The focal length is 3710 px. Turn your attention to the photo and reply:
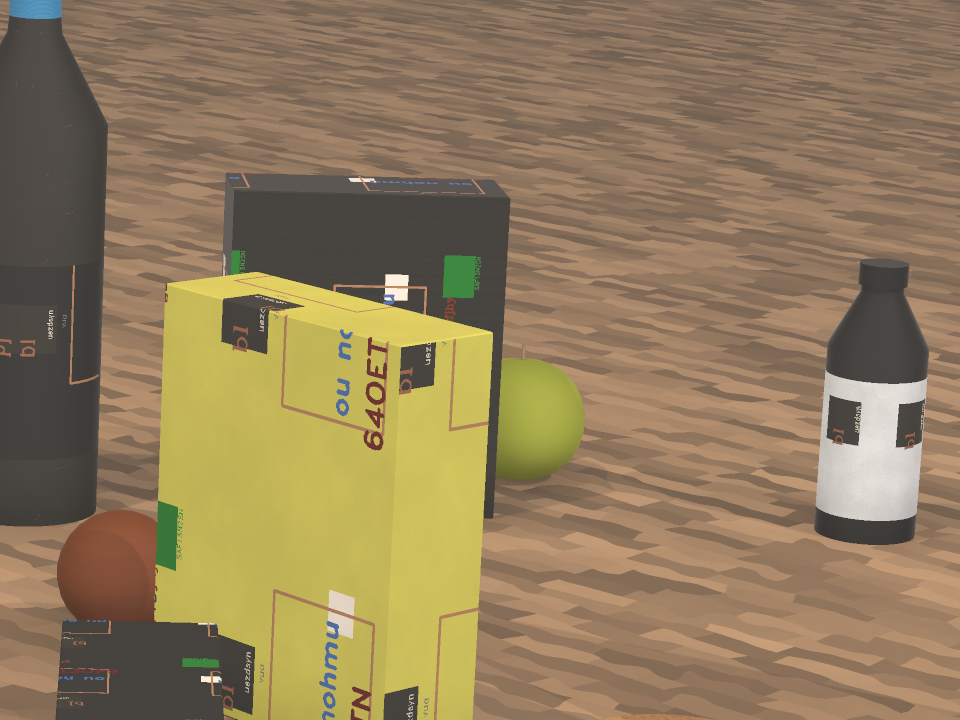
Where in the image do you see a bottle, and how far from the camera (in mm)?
(873,414), 2220 mm

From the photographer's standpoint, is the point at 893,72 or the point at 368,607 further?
the point at 893,72

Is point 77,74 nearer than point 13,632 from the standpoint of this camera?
No

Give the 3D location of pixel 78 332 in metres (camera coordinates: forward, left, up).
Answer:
(2.167, 0.234, 0.016)

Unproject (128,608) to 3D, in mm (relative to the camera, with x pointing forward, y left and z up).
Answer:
(1939, 183, -130)

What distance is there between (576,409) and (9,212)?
40.0 centimetres

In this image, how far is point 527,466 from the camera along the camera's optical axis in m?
2.320

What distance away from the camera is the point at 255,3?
15.500 ft

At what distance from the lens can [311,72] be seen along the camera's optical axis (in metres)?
4.128

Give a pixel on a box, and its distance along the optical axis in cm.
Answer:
(323, 497), 177.3 cm

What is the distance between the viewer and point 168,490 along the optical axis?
1855mm

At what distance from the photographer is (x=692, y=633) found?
2030 mm

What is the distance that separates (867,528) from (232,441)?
552 millimetres

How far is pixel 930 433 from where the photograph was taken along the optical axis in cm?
253.7

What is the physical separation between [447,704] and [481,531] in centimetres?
8.5

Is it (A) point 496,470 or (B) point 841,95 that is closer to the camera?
(A) point 496,470

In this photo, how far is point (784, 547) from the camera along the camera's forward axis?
2220 mm

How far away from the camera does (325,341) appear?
176.0 centimetres

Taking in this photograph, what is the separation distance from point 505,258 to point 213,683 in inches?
23.53
